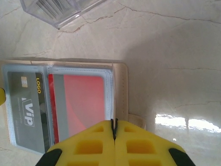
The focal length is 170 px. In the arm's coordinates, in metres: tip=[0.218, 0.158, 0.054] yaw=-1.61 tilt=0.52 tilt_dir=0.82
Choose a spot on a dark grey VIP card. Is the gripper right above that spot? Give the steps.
Dark grey VIP card: pixel (25, 109)
Spot straight below the gripper: (137, 103)
Error right in the image ≈ -0.118 m
Error up in the image ≈ -0.019 m
Image right, in the arm's axes = (cos(yaw), sin(yaw)) = (cos(-1.61), sin(-1.61)) = (-0.039, -0.999)
Image up, in the arm's axes = (-sin(yaw), cos(yaw)) = (0.999, -0.039)
Move = error right × image right + error up × image up = -0.118 × (-0.039, -0.999) + (-0.019) × (0.999, -0.039) = (-0.014, 0.119) m
Target = tip + move = (0.218, 0.158) + (-0.014, 0.119) = (0.204, 0.277) m
Length of the move = √((-0.014)² + 0.119²) = 0.120 m
Lined up (within 0.02 m)? 0.120 ≥ 0.02, so no
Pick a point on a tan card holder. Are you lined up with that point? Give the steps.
Tan card holder: pixel (121, 92)
Spot straight below the gripper: (137, 103)
Error right in the image ≈ -0.013 m
Error up in the image ≈ 0.009 m
Image right, in the arm's axes = (cos(yaw), sin(yaw)) = (cos(-1.61), sin(-1.61)) = (-0.039, -0.999)
Image up, in the arm's axes = (-sin(yaw), cos(yaw)) = (0.999, -0.039)
Move = error right × image right + error up × image up = -0.013 × (-0.039, -0.999) + 0.009 × (0.999, -0.039) = (0.009, 0.013) m
Target = tip + move = (0.218, 0.158) + (0.009, 0.013) = (0.227, 0.171) m
Length of the move = √(0.009² + 0.013²) = 0.016 m
Lined up (within 0.02 m)? 0.016 < 0.02, so yes
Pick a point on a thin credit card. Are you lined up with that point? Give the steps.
Thin credit card: pixel (86, 102)
Spot straight below the gripper: (137, 103)
Error right in the image ≈ -0.043 m
Error up in the image ≈ -0.002 m
Image right, in the arm's axes = (cos(yaw), sin(yaw)) = (cos(-1.61), sin(-1.61)) = (-0.039, -0.999)
Image up, in the arm's axes = (-sin(yaw), cos(yaw)) = (0.999, -0.039)
Move = error right × image right + error up × image up = -0.043 × (-0.039, -0.999) + (-0.002) × (0.999, -0.039) = (0.000, 0.043) m
Target = tip + move = (0.218, 0.158) + (0.000, 0.043) = (0.218, 0.201) m
Length of the move = √(0.000² + 0.043²) = 0.043 m
Lined up (within 0.02 m)? 0.043 ≥ 0.02, so no
